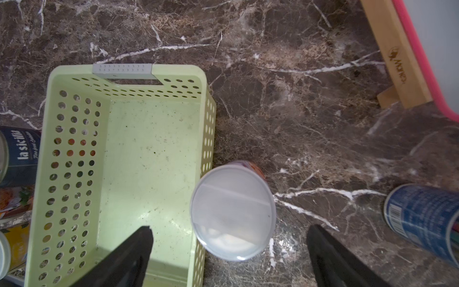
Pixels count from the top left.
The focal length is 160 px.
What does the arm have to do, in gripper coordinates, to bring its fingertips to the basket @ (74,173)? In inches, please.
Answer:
8.6 in to the left / 1.9 in down / 4.8 in forward.
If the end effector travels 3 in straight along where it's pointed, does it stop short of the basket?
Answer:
Yes.
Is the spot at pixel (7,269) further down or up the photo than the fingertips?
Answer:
Down.
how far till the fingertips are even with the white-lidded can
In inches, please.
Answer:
Approximately 0.9 in.
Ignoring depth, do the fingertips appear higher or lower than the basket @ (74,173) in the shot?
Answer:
Lower.
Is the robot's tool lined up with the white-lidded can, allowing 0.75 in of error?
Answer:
Yes.
